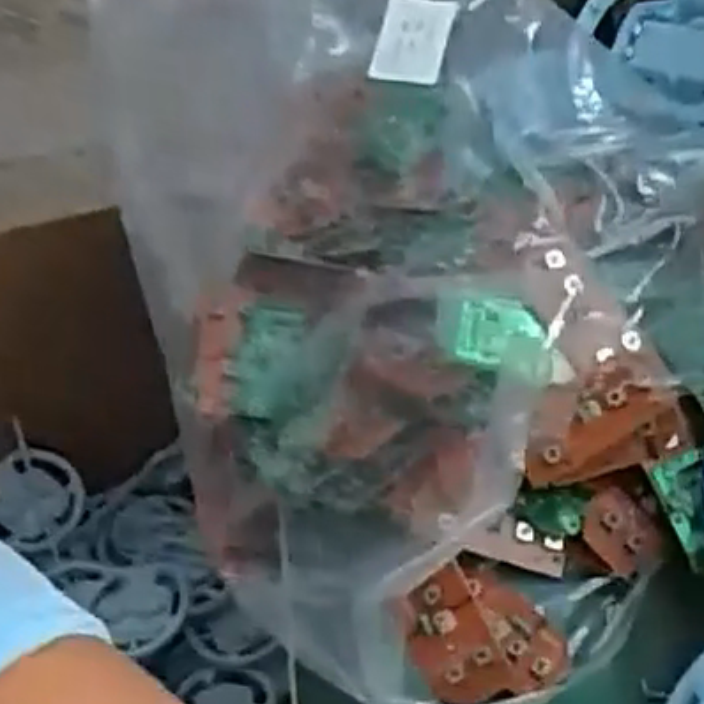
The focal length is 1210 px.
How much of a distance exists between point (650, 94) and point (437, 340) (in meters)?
0.19

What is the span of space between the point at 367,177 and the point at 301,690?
0.774ft

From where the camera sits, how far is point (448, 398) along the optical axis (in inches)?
17.65

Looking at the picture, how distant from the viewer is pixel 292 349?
48.9 centimetres

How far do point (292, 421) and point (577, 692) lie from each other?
0.15 metres

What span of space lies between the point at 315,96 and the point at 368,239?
0.253 ft

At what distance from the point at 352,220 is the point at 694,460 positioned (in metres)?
0.18

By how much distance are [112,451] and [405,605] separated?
26.93 inches

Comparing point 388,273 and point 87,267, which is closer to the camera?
point 388,273

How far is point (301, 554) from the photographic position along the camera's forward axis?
451 mm

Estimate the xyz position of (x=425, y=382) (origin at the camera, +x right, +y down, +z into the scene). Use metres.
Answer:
(0.028, 0.012, 0.452)

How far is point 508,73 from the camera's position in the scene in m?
0.57

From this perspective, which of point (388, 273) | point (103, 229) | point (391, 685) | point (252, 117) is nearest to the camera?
point (391, 685)

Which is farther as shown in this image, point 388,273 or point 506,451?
point 388,273

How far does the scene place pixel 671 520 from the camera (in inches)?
17.17

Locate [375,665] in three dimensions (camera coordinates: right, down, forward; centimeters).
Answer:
(0.8, 10.6, 40.2)

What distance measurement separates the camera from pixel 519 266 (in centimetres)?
44.6

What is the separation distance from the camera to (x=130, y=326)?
100.9cm

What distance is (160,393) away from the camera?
3.394 feet

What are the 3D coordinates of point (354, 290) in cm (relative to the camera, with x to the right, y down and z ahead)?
(0.2, -2.4, 48.2)

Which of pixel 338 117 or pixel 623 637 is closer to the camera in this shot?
pixel 623 637

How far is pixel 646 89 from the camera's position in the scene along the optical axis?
55.4cm

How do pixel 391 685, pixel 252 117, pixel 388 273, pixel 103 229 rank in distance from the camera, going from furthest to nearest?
pixel 103 229 → pixel 252 117 → pixel 388 273 → pixel 391 685
